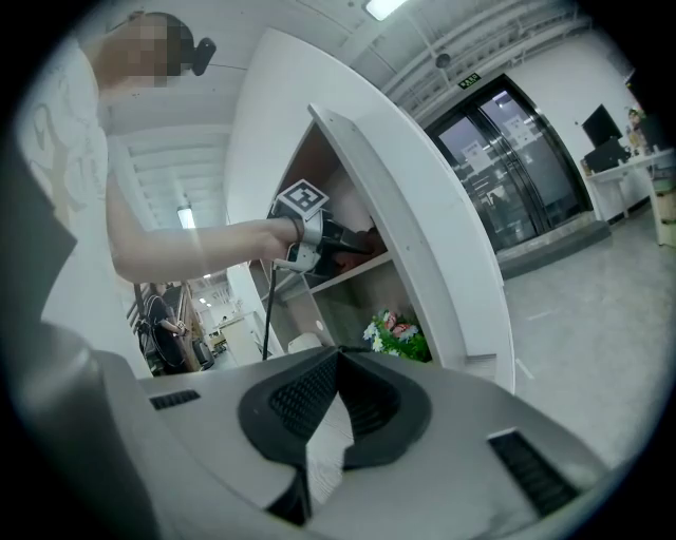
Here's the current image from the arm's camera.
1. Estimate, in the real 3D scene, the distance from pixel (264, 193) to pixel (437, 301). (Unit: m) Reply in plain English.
My estimate is 0.928 m.
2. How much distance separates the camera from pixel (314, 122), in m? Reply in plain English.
0.231 m, roughly.
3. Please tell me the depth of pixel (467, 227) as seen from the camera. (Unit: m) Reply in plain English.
It's roughly 0.225 m from the lens.
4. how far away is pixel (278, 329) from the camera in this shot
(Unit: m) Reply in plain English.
Estimated at 0.874 m.
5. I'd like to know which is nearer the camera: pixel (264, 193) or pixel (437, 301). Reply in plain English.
It's pixel (437, 301).
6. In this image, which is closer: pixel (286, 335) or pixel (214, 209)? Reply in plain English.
The nearer one is pixel (286, 335).
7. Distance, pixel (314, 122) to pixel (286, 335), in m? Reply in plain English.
It comes to 0.988 m.
